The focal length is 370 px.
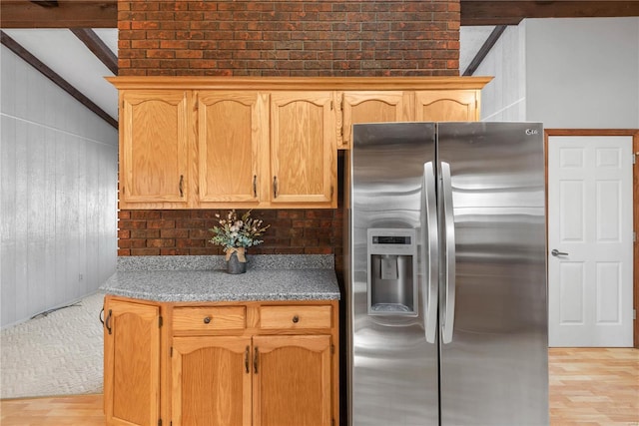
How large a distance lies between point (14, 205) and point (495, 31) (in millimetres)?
5879

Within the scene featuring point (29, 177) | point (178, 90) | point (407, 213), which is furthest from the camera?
point (29, 177)

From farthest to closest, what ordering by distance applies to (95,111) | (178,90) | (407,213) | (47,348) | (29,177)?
(95,111) > (29,177) > (47,348) > (178,90) > (407,213)

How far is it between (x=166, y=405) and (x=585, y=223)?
3.86m

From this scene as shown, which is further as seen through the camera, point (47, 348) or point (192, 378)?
point (47, 348)

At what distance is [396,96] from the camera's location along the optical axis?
244cm

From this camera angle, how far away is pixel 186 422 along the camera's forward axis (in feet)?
6.59

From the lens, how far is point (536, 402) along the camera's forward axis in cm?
177

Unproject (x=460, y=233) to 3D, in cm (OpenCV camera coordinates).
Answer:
(66, 10, 175)

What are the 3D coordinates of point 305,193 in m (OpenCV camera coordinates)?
(-0.09, -0.13, 2.43)

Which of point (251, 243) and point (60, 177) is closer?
point (251, 243)

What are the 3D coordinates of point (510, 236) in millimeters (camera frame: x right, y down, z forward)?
(897, 112, 1748)

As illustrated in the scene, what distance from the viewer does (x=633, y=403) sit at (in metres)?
2.62

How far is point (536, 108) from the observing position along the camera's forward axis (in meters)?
3.60

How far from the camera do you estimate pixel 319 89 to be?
7.99ft

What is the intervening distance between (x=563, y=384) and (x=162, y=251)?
10.5 feet

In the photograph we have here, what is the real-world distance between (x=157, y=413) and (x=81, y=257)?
465 centimetres

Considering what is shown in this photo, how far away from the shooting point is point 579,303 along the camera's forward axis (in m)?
3.59

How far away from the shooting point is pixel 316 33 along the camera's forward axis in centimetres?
275

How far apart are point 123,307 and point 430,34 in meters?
2.76

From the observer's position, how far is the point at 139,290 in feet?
6.80

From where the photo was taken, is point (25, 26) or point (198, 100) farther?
point (25, 26)

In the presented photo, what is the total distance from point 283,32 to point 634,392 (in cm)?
373
